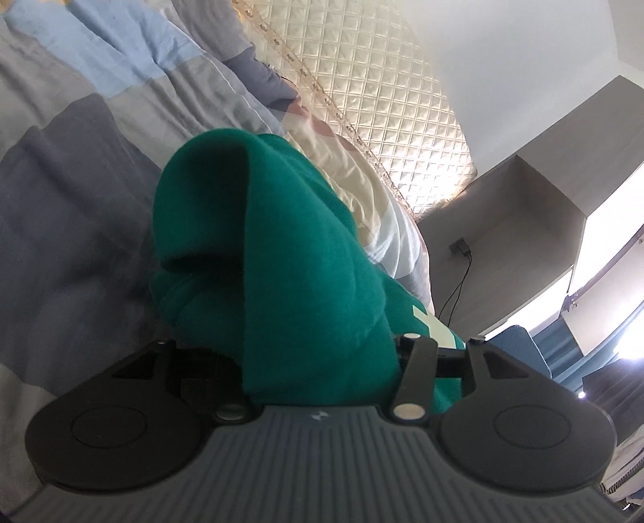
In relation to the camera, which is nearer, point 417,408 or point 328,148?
point 417,408

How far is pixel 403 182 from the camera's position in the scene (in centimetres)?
101.0

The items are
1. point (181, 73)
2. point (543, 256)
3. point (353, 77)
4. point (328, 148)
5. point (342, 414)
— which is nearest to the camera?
point (342, 414)

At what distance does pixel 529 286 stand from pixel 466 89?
875 mm

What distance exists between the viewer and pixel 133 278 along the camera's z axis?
128mm

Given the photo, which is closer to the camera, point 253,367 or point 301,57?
point 253,367

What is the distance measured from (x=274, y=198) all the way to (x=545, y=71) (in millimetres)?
1509

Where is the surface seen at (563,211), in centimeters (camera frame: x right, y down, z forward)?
(97.0, -16.6, 92.8)

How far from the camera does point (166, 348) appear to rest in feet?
0.28

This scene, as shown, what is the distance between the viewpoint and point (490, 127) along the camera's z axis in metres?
1.05

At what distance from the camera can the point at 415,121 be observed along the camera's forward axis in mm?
867

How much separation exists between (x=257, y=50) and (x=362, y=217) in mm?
525

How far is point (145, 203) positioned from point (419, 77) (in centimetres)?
88.2

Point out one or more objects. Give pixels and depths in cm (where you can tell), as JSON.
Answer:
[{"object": "grey cabinet", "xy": [523, 225], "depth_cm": 125.5}, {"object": "green garment", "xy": [298, 257], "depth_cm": 7.2}, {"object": "quilted cream headboard", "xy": [382, 93], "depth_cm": 78.4}, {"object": "dangling black cable", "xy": [459, 281]}]

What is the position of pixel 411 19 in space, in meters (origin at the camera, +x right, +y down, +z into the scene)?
(0.284, -0.746, 0.723)

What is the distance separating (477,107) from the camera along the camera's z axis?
0.98m

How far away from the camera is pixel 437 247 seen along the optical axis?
1.35m

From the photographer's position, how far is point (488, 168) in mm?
1150
